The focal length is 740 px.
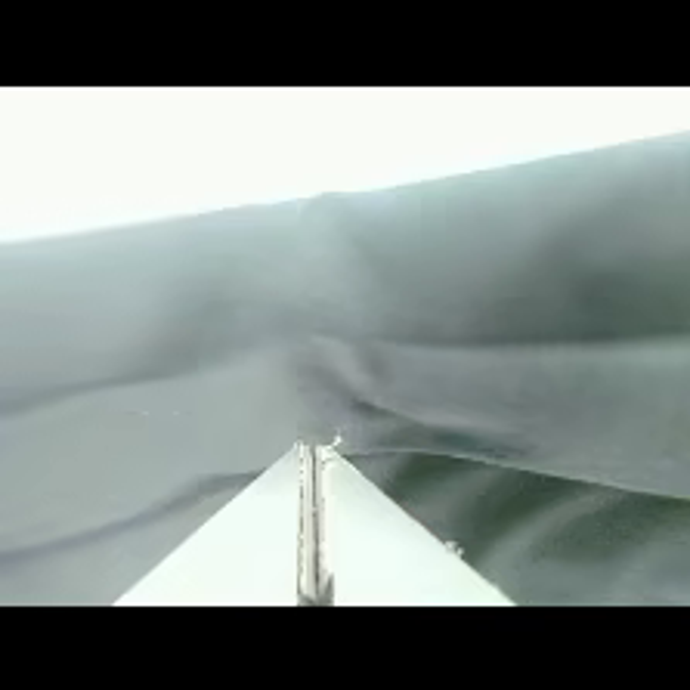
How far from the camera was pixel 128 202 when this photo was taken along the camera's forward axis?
238mm

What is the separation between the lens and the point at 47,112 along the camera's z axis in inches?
8.68

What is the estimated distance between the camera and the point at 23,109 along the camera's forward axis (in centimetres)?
21.6

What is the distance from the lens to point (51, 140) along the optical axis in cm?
22.3

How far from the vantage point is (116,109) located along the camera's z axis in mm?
233

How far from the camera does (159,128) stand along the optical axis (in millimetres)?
241

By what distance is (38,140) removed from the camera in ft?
0.722
